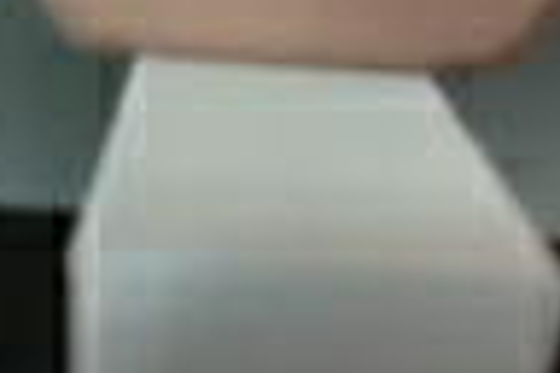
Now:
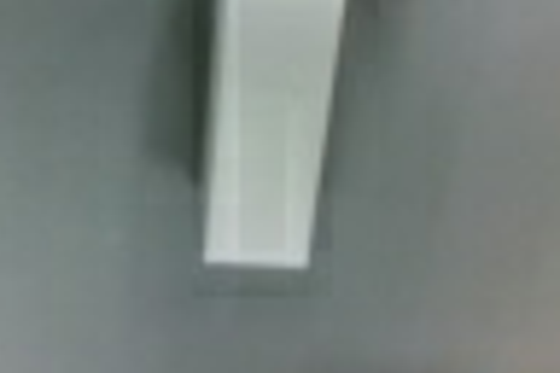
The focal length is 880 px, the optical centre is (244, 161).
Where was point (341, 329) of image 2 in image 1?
out of view
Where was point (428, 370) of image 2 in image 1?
out of view
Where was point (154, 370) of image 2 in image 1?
out of view
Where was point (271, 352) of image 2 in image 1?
out of view
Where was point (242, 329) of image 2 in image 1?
out of view
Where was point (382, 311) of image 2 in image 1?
out of view
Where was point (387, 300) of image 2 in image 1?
out of view
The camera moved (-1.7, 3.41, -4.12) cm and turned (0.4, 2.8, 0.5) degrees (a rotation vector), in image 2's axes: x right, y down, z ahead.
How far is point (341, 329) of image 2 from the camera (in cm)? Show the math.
In image 1: out of view, so can't triangulate
Depth ≈ 22.0 cm
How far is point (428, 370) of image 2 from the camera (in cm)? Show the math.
In image 1: out of view, so can't triangulate
Depth ≈ 22.6 cm
